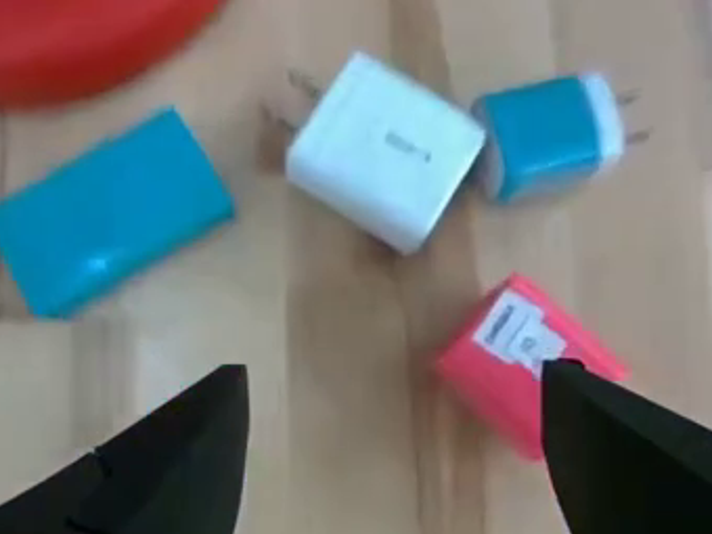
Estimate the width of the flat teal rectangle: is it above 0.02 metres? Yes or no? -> yes
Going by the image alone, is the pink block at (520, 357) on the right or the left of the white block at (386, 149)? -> right
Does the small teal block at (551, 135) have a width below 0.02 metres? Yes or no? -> no
